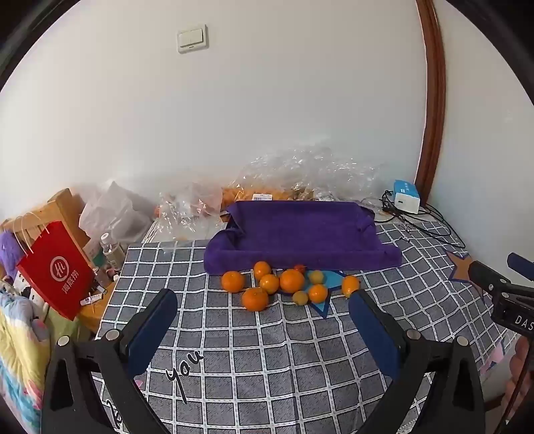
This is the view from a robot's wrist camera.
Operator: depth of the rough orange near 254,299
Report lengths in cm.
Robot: 30.2 centimetres
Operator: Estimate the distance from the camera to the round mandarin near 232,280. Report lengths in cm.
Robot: 33.4 centimetres
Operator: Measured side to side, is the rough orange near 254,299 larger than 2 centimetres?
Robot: yep
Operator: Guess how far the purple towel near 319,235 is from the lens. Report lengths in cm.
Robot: 45.8 centimetres
